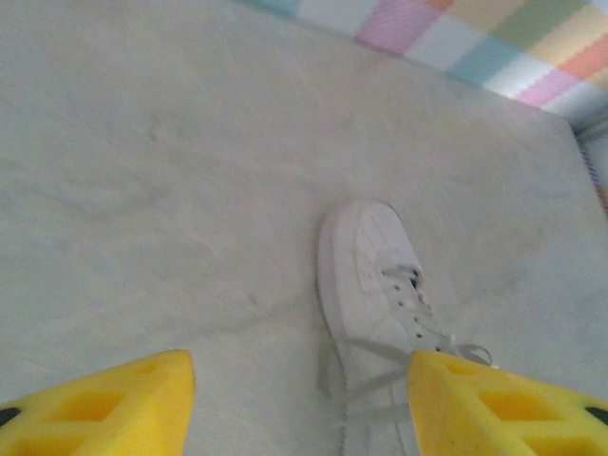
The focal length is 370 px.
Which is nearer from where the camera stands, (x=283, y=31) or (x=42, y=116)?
(x=42, y=116)

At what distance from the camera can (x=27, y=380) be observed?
21.9cm

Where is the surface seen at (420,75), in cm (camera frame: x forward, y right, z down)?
(53.7, 17.7, -22.3)

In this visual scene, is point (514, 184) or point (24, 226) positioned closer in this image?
point (24, 226)

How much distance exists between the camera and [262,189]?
0.34 m

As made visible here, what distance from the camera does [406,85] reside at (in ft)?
1.68

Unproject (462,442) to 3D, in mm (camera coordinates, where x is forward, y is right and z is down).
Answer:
(65, 29, 37)

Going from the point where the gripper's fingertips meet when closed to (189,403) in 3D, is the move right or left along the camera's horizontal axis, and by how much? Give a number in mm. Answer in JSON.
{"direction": "left", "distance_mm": 28}

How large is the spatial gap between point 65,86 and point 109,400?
0.30 metres

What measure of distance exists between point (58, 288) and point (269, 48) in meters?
0.32

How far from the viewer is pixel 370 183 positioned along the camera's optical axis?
41.3cm

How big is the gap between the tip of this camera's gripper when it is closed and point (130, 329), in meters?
0.20

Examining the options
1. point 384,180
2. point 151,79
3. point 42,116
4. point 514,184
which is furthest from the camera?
point 514,184

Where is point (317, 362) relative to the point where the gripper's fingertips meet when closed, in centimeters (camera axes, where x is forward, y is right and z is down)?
(22.0, 1.5, 7.7)

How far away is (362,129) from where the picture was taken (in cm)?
43.8

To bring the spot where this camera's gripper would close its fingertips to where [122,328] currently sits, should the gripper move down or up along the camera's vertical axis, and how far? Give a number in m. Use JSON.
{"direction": "down", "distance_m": 0.032}

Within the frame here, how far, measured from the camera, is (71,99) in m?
0.29

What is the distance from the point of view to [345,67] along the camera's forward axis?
1.514 feet

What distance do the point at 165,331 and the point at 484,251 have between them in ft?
1.29

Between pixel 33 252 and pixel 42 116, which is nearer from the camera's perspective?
pixel 33 252

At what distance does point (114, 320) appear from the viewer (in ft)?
0.82

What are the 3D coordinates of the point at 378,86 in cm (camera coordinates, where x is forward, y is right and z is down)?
(48.0, 10.3, -18.4)

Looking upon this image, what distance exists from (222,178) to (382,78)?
28.6 centimetres

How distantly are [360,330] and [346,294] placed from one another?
3.1cm

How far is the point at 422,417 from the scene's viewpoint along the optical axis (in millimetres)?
85

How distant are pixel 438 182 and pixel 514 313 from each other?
18.7 centimetres

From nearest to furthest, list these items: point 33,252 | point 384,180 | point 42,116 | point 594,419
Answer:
1. point 594,419
2. point 33,252
3. point 42,116
4. point 384,180
